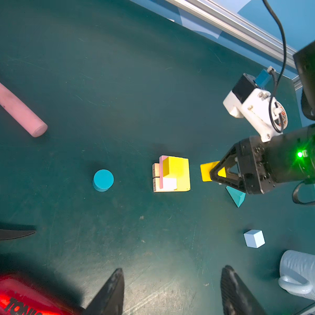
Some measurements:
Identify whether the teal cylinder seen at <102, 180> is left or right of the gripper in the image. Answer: left
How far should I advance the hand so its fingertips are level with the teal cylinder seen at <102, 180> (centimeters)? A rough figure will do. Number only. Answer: 19
